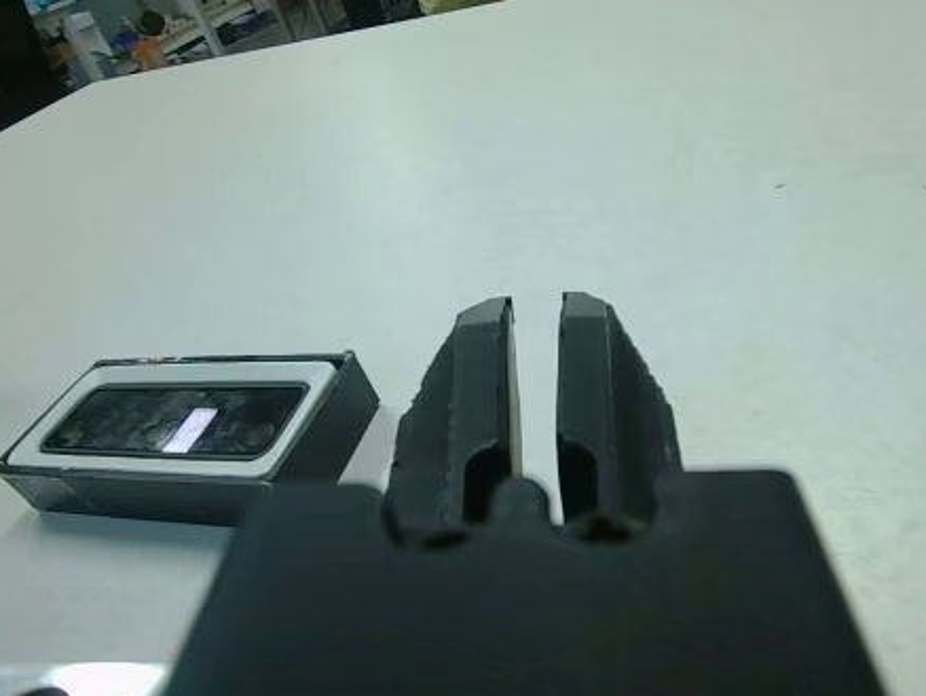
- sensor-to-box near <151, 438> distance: 18 centimeters
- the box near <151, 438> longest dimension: 11 centimeters
